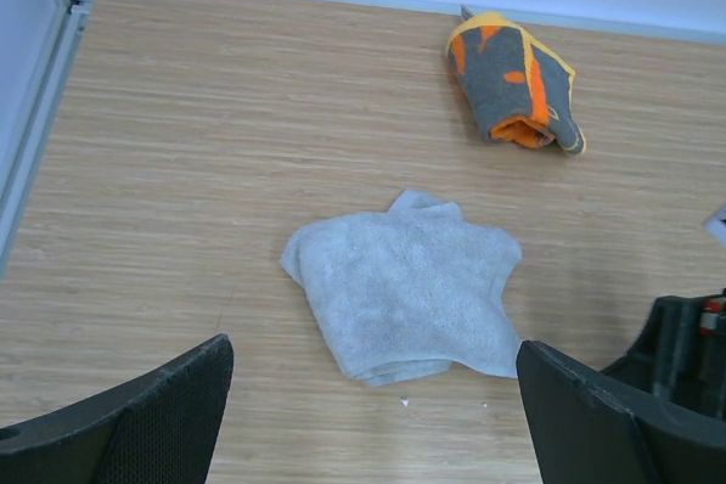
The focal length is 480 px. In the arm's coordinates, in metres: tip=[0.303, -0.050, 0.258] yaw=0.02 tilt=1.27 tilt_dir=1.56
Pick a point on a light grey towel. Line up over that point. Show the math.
Light grey towel: pixel (404, 282)
Going straight down, the gripper lands at: (356, 431)
Error right in the picture ≈ 0.032 m
Error up in the picture ≈ 0.103 m
Picture right, in the arm's axes = (cos(yaw), sin(yaw)) = (cos(0.02), sin(0.02)) = (1.000, 0.020)
Picture up, in the arm's axes = (-sin(yaw), cos(yaw)) = (-0.020, 1.000)
Move = error right × picture right + error up × picture up = 0.032 × (1.000, 0.020) + 0.103 × (-0.020, 1.000) = (0.030, 0.104) m
Goal = tip + move = (0.303, -0.050) + (0.030, 0.104) = (0.333, 0.054) m
Length of the move = √(0.030² + 0.104²) = 0.108 m
Lined up before moving (within 0.02 m)? 0.108 ≥ 0.02, so no
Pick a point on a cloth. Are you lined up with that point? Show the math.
Cloth: pixel (515, 80)
Going straight down, the gripper lands at: (356, 431)
Error right in the picture ≈ 0.135 m
Error up in the picture ≈ 0.298 m
Picture right, in the arm's axes = (cos(yaw), sin(yaw)) = (cos(0.02), sin(0.02)) = (1.000, 0.020)
Picture up, in the arm's axes = (-sin(yaw), cos(yaw)) = (-0.020, 1.000)
Move = error right × picture right + error up × picture up = 0.135 × (1.000, 0.020) + 0.298 × (-0.020, 1.000) = (0.129, 0.301) m
Goal = tip + move = (0.303, -0.050) + (0.129, 0.301) = (0.432, 0.251) m
Length of the move = √(0.129² + 0.301²) = 0.327 m
Lined up (within 0.02 m)? 0.327 ≥ 0.02, so no
